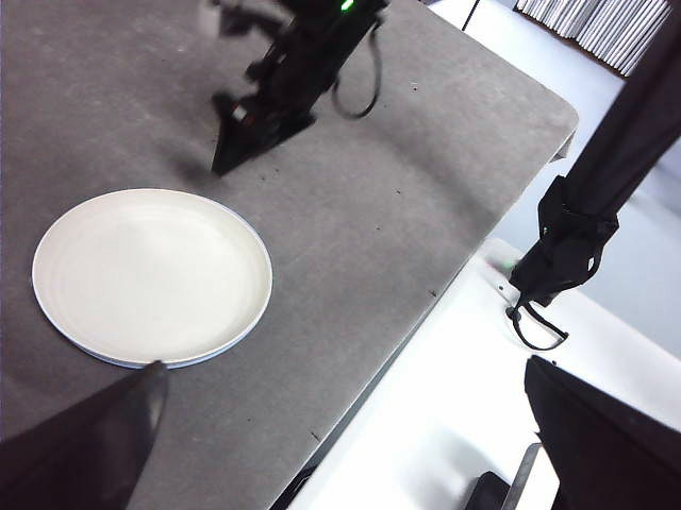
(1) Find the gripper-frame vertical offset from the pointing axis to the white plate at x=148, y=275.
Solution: It's 11.2 centimetres down in the gripper's frame.
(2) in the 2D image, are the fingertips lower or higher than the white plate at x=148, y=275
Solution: In the 2D image, the fingertips appear lower than the white plate at x=148, y=275.
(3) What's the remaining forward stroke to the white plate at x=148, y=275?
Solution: The white plate at x=148, y=275: 32.8 centimetres.
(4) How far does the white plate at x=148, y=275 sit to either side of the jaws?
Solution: Close to 19.5 centimetres to the left.
